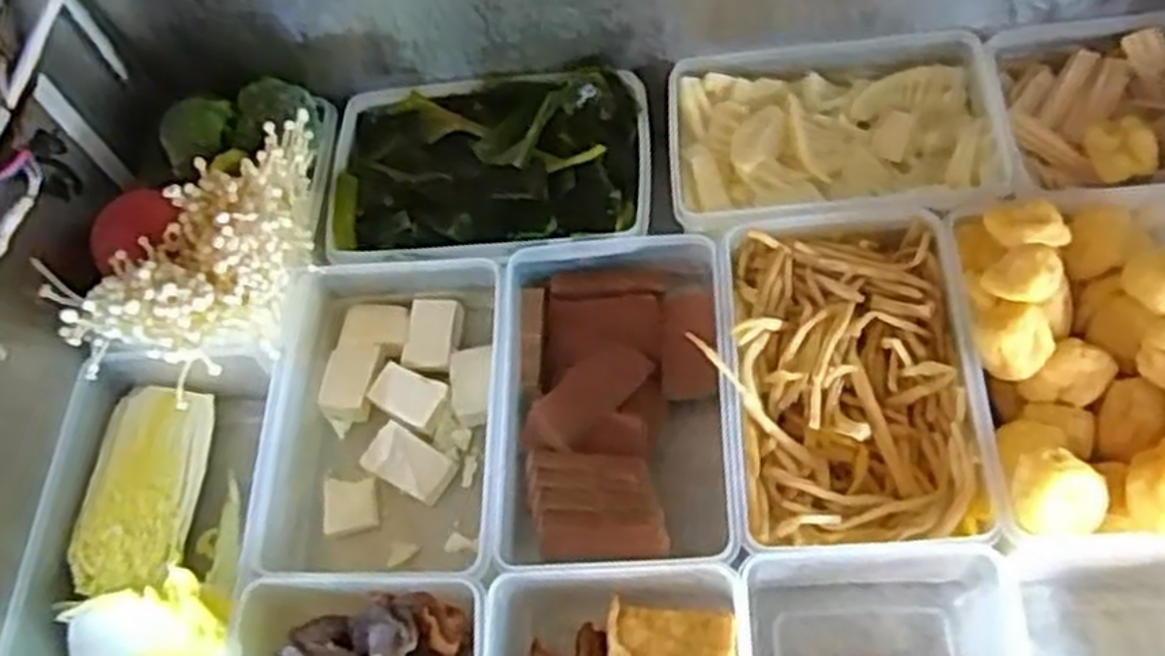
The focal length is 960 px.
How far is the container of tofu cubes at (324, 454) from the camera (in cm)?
55.2
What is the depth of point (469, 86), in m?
0.578
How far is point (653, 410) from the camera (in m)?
0.506
